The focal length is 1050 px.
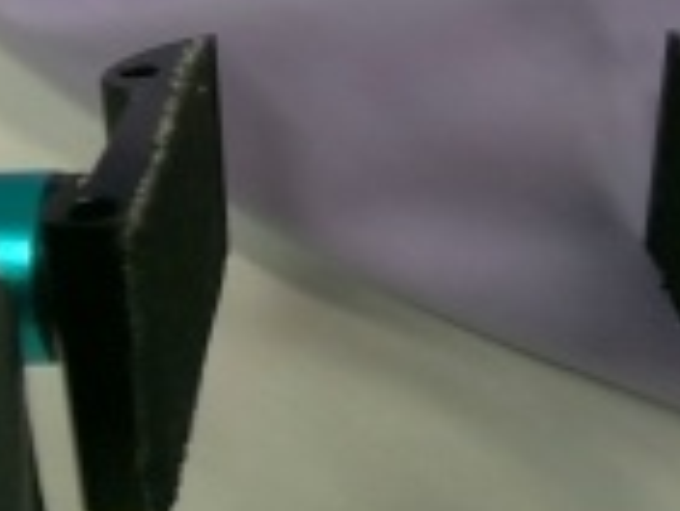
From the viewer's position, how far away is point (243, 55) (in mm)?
159

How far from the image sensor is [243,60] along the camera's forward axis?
0.159 meters

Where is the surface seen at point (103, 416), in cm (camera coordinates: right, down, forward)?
(-1.9, 1.3, 8.4)

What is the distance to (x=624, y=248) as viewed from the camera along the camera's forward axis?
15.2 cm

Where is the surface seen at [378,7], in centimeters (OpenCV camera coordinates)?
(0.6, -3.7, 15.4)

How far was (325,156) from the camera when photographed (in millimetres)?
159

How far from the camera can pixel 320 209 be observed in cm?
16.1

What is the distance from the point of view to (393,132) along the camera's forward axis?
0.517ft

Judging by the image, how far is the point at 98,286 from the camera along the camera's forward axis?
0.261 ft

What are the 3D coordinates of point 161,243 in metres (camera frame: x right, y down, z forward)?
(-0.015, -0.001, 0.088)

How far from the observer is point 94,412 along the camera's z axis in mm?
84

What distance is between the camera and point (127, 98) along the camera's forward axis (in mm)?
99
